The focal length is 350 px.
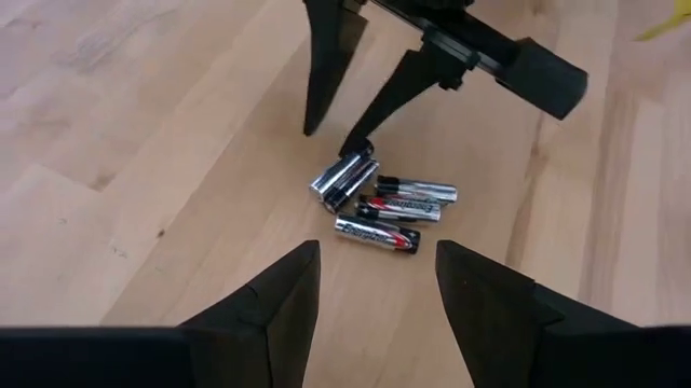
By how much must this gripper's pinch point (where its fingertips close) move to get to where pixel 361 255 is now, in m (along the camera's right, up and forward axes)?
(-0.003, -0.015, 0.097)

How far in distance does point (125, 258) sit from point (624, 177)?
1.093 feet

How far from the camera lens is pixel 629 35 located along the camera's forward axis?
0.322 meters

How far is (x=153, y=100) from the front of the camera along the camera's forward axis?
23.6cm

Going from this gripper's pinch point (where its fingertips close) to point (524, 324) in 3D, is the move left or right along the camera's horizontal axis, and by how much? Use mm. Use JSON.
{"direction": "right", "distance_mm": 22}

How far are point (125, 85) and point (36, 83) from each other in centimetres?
5.6

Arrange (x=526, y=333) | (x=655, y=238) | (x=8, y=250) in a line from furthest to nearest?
(x=655, y=238) → (x=8, y=250) → (x=526, y=333)

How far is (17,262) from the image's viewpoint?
7.25 inches

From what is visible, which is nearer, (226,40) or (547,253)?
(547,253)

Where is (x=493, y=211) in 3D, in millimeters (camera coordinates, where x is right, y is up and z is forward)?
(95, -9, 229)

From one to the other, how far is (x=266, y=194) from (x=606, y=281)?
21.9 cm

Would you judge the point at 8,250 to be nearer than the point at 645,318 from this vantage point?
Yes

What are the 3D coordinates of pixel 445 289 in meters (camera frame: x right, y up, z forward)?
(0.028, -0.026, 0.100)

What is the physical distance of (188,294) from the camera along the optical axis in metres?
0.187

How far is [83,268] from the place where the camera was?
186 millimetres

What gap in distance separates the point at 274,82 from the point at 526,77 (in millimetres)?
170

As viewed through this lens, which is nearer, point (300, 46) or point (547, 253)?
point (547, 253)

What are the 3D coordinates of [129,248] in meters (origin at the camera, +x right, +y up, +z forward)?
(-0.122, -0.028, 0.193)

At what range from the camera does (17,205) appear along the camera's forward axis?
197 millimetres

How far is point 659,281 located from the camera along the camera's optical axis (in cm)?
22.0

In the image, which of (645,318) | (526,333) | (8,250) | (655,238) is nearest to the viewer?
(526,333)

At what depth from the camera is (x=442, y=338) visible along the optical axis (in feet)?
0.629

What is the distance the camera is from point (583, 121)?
271 mm

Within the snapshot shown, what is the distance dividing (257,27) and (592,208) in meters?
0.281

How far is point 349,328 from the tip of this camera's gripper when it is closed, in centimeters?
9.5

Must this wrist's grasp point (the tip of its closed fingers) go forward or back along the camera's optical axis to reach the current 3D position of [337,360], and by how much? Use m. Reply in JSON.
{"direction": "forward", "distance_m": 0.072}

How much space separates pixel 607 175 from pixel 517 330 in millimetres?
247
